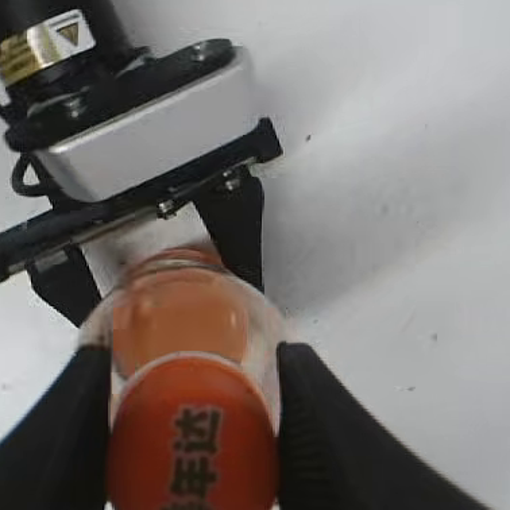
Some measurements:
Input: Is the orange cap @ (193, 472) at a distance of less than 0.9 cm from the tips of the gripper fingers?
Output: no
